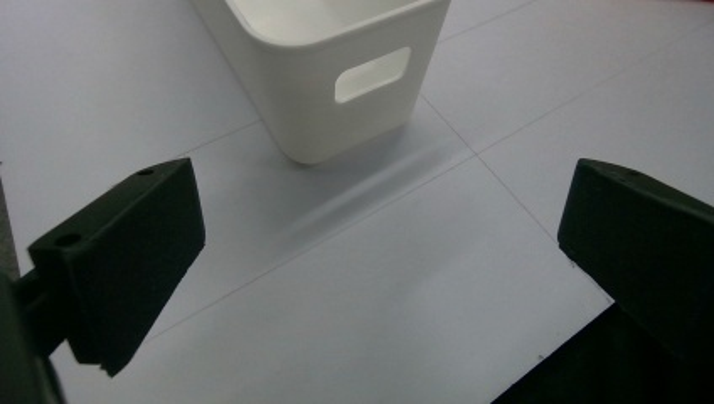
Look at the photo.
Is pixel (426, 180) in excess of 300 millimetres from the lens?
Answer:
No
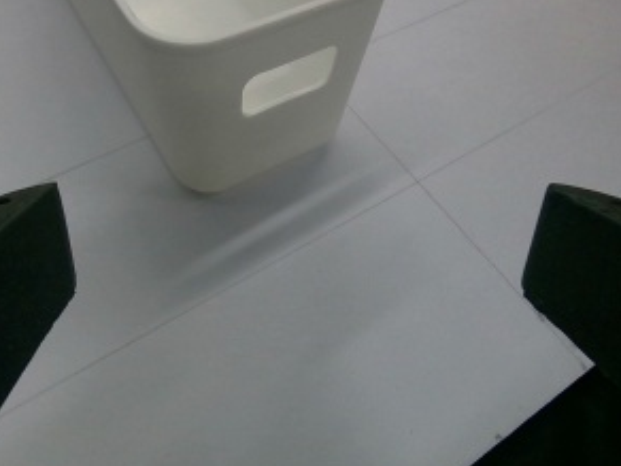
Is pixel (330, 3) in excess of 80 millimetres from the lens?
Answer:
Yes
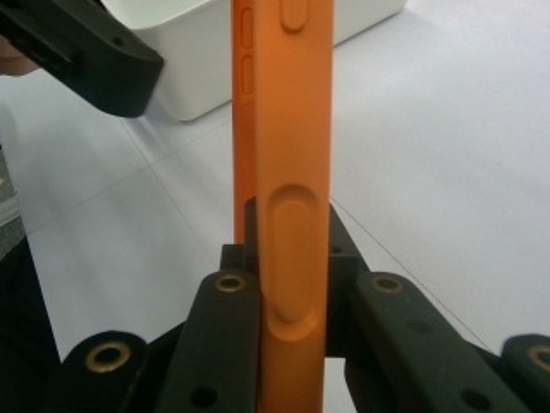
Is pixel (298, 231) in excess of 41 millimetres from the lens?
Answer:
Yes
